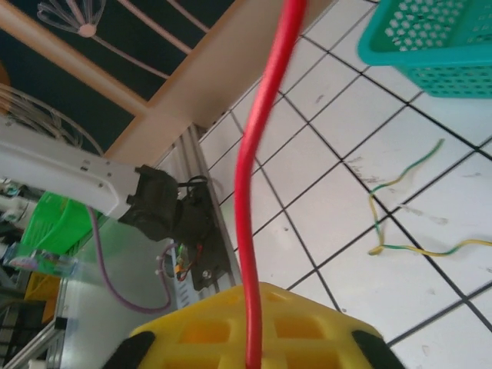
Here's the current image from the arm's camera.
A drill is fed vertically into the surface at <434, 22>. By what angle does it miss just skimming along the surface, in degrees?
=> 13 degrees
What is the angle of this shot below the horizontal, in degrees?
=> 39 degrees
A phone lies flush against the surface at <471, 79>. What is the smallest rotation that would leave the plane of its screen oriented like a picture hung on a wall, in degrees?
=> 15 degrees
